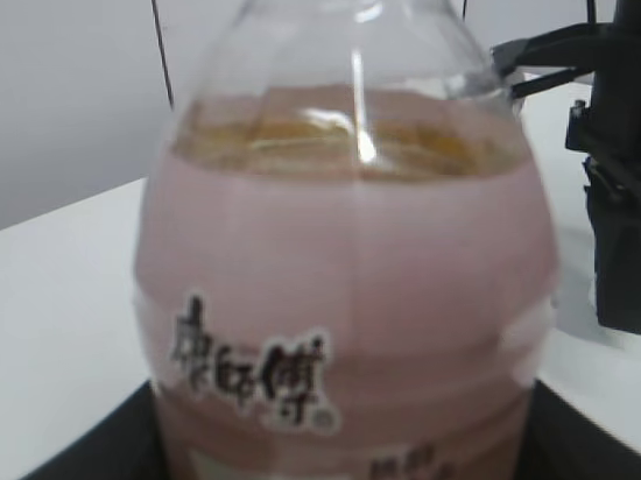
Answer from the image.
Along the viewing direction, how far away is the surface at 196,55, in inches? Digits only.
21.8
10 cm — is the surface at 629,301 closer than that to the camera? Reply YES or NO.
NO
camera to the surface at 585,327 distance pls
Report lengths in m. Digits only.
0.305
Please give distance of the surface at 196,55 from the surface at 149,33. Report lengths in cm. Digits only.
5.1
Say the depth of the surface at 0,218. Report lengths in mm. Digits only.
493
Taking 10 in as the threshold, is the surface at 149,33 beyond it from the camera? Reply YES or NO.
YES
